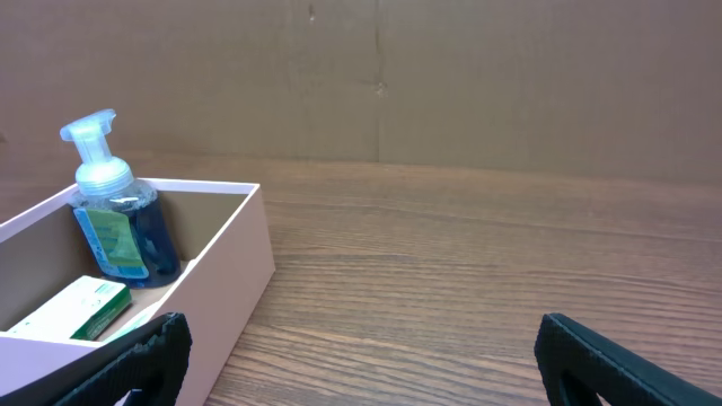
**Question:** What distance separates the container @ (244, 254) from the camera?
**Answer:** 12.5 in

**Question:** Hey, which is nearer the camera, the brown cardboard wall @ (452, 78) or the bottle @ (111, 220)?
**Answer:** The bottle

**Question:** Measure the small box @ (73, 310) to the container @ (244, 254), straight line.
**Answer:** 6.0 in

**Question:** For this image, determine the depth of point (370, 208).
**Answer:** 19.9 in

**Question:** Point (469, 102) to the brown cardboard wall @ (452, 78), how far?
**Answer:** 1.8 in

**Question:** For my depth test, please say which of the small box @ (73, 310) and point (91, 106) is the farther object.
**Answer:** Point (91, 106)

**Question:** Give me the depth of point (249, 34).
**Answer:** 22.5 in

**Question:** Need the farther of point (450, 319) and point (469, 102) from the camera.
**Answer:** Point (469, 102)

